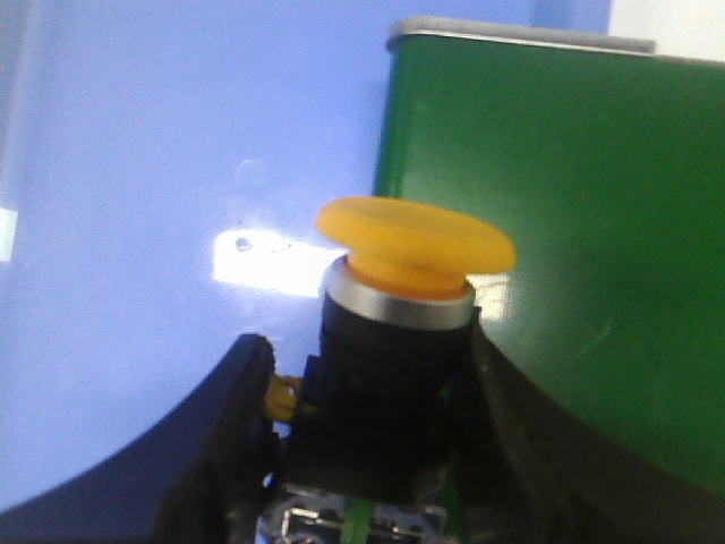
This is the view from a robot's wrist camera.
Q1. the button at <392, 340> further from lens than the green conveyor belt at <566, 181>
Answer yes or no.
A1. No

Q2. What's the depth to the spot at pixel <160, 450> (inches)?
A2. 3.0 in

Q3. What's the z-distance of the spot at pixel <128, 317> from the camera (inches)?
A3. 9.4 in

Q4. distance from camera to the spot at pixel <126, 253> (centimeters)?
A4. 24.0 cm

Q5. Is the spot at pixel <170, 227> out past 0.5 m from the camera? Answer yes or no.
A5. No

